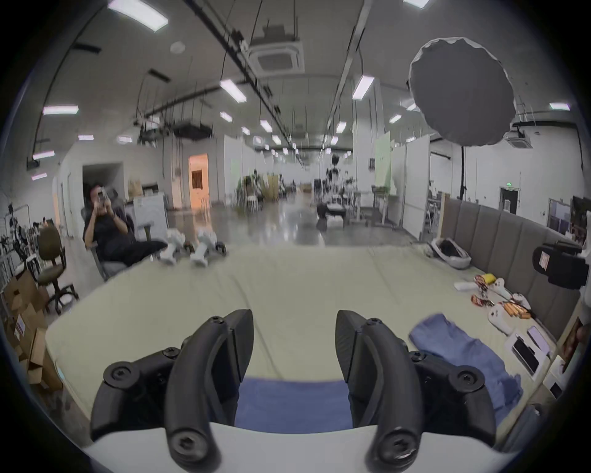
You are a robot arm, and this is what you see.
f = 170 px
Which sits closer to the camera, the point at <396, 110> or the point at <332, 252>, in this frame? The point at <332, 252>.
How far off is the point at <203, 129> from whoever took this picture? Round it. 5.4 m.
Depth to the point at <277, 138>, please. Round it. 7.0 m.
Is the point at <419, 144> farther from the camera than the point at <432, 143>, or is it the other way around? The point at <432, 143>.
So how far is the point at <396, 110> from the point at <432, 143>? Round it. 3.4 m.
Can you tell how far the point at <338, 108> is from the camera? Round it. 5.6 m.
